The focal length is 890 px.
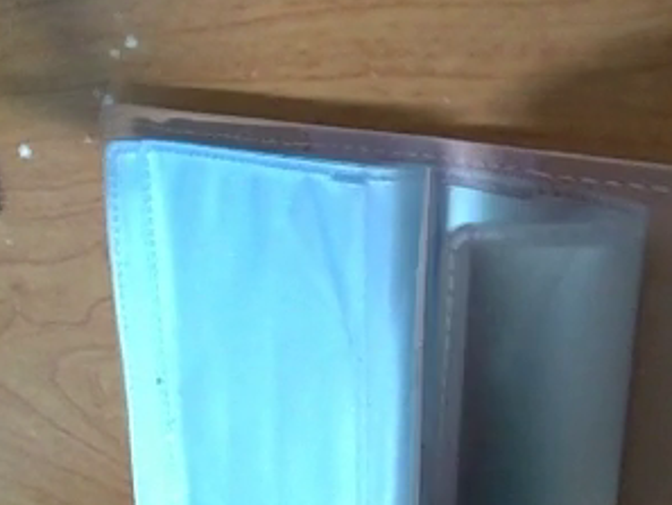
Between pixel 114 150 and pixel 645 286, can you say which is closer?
pixel 645 286

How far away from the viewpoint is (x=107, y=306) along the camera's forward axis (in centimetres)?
20.2

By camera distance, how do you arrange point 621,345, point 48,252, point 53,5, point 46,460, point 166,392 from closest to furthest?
point 621,345 → point 166,392 → point 53,5 → point 48,252 → point 46,460

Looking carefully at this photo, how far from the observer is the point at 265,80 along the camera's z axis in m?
0.150

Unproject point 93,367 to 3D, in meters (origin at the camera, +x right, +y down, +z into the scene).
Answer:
(-0.056, 0.027, 0.212)

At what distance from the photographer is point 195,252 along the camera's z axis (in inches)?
6.04

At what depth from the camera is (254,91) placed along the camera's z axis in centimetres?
15.3

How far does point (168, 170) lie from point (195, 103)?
0.015 m

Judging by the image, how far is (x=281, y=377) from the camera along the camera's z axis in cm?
14.1

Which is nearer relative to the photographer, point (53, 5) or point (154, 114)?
point (154, 114)

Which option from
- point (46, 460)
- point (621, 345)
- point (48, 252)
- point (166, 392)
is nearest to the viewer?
point (621, 345)

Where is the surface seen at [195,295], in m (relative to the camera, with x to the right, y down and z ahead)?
(-0.024, 0.007, 0.155)

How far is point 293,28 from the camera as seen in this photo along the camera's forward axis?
0.144 meters

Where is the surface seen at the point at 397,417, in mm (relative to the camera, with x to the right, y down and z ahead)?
(9, 23, 123)

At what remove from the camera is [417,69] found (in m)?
0.126

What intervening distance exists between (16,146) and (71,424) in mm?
70

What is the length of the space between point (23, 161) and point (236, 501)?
4.23 inches

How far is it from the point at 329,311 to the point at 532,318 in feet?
0.149

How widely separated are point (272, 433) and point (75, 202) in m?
0.086

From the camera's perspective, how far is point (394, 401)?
0.123 m

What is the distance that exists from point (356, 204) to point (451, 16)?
1.13 inches

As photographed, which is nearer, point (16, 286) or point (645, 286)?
point (645, 286)

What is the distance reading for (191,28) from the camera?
163 mm
